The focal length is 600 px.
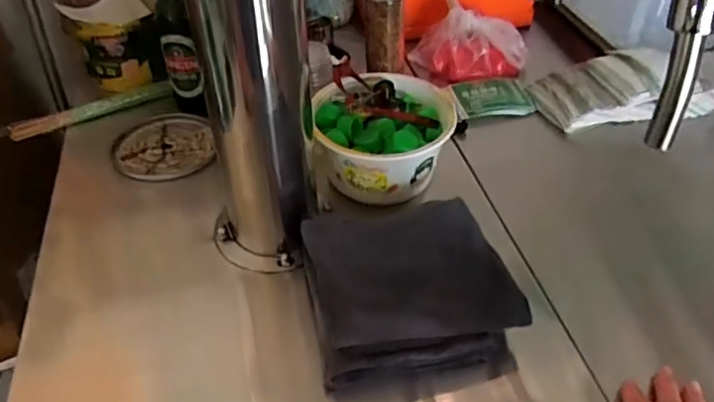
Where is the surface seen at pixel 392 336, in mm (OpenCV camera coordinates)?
(31, 119, 526)

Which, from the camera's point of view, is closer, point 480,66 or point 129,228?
point 480,66

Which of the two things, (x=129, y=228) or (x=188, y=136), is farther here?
(x=129, y=228)

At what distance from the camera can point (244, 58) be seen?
527 millimetres

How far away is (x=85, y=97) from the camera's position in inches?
40.27

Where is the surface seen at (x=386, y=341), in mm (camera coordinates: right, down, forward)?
(26, 124, 528)

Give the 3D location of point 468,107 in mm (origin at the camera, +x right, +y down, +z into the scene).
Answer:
(160, -134, 862)

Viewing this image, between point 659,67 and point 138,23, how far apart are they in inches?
30.72

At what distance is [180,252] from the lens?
4.276ft

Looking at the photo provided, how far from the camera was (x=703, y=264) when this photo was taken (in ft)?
3.428

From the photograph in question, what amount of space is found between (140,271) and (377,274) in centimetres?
88.2

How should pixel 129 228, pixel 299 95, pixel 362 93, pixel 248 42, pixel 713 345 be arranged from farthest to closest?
pixel 129 228 → pixel 713 345 → pixel 362 93 → pixel 299 95 → pixel 248 42

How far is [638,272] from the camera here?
1034 mm

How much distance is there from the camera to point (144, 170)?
30.54 inches

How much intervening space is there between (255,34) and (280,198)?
0.613 feet

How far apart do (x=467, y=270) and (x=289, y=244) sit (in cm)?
20.6

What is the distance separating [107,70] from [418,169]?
1.689 ft

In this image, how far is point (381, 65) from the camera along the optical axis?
0.888m

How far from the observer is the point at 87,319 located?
1260 mm

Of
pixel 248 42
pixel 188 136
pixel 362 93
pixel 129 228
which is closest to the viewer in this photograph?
pixel 248 42

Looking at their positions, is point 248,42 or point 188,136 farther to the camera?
point 188,136

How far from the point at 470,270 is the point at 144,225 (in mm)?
910

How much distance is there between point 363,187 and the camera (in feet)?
2.305
